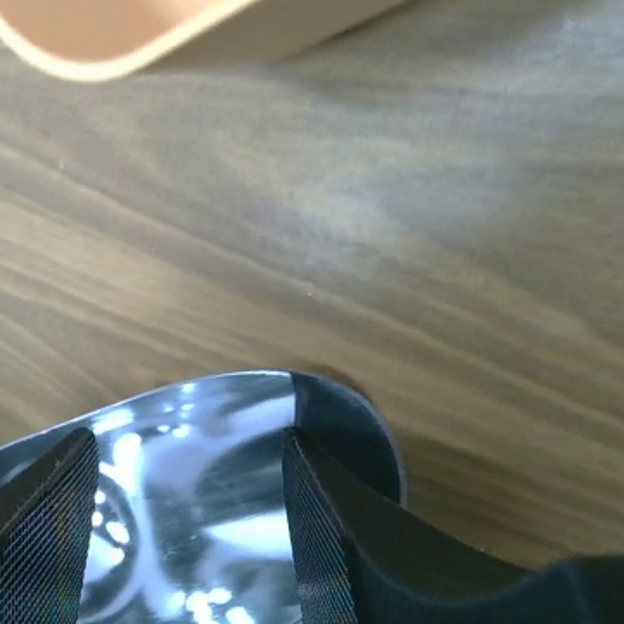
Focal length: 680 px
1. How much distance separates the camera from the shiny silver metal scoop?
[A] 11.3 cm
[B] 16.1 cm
[B]
